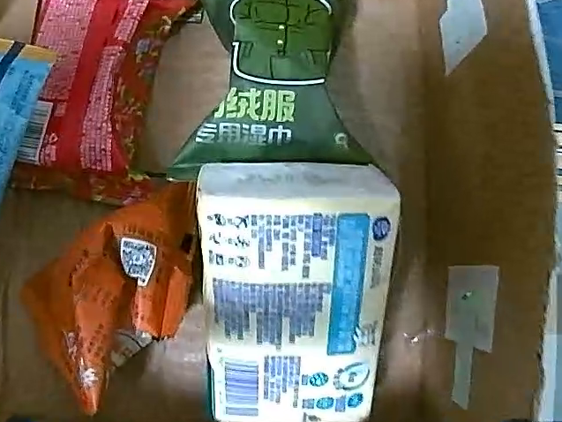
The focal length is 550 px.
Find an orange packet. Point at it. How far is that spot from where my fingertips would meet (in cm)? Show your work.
Where the fingertips would meet: pixel (271, 418), depth: about 12.9 cm
Orange packet: pixel (113, 297), depth: about 19.8 cm
Forward = object depth - fingertip depth = 19.8 - 12.9 = 6.9 cm
Right of the fingertips: about -5.8 cm
Down from the fingertips: about -2.6 cm
Straight-line distance = sqrt(forward^2 + right^2 + down^2) = sqrt(6.9^2 + (-5.8)^2 + (-2.6)^2) = 9.4 cm
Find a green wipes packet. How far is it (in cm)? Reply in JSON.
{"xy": [276, 58], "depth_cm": 18.9}
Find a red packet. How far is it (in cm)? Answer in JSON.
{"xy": [95, 94], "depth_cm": 21.3}
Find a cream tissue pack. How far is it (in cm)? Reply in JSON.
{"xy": [294, 288], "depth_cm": 16.9}
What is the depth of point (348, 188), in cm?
16.5
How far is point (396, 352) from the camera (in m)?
0.24
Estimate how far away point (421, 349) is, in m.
0.24
